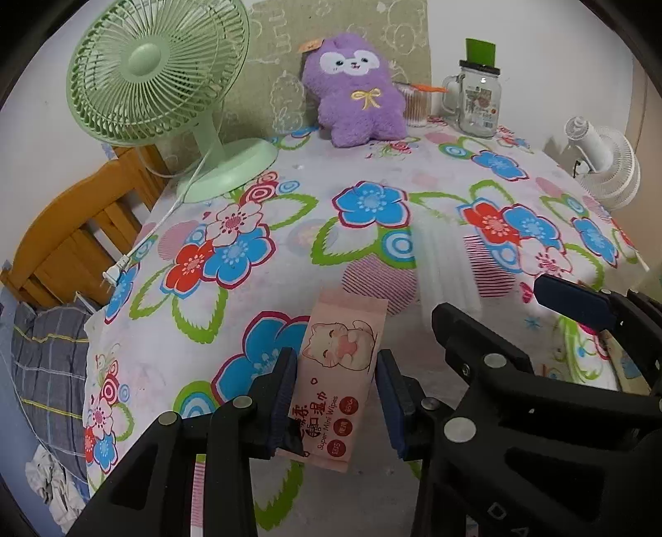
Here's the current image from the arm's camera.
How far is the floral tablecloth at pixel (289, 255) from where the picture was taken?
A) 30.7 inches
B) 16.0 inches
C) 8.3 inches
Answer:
C) 8.3 inches
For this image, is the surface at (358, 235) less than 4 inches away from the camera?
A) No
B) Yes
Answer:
A) No
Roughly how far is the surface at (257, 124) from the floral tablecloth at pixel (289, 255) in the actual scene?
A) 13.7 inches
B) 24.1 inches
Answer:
A) 13.7 inches
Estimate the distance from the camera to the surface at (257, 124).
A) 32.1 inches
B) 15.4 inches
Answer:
B) 15.4 inches
